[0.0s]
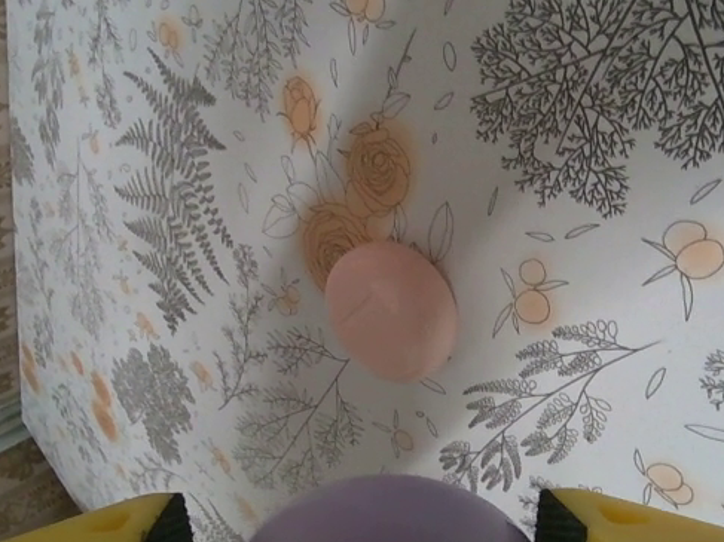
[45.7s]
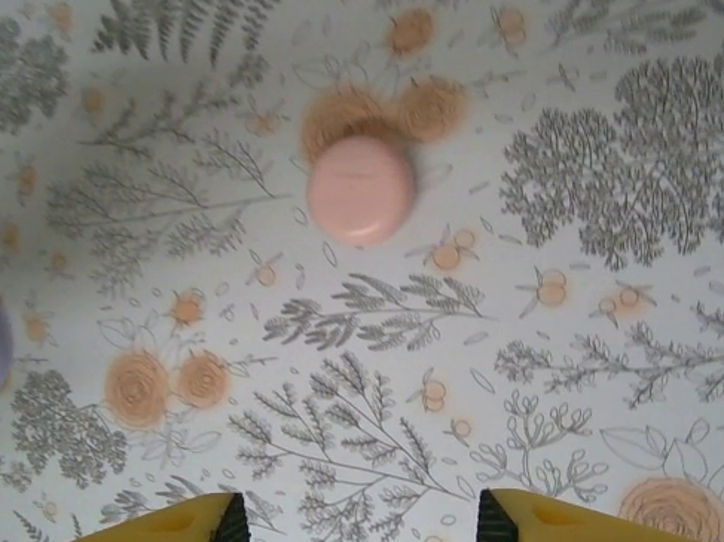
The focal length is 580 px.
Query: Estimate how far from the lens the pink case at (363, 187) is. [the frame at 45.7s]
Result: 252 millimetres
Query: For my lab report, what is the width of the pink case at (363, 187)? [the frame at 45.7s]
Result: 49 millimetres
